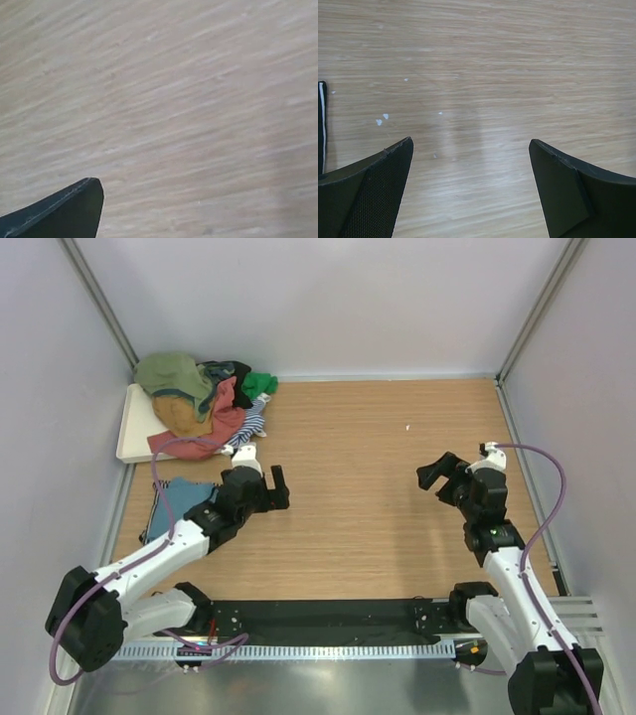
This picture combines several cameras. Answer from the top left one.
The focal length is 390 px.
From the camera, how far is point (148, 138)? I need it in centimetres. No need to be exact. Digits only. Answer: 36
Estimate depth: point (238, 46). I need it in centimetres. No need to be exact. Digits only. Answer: 32
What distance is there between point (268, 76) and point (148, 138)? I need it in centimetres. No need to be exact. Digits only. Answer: 12
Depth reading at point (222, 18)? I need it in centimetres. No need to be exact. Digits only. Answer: 34
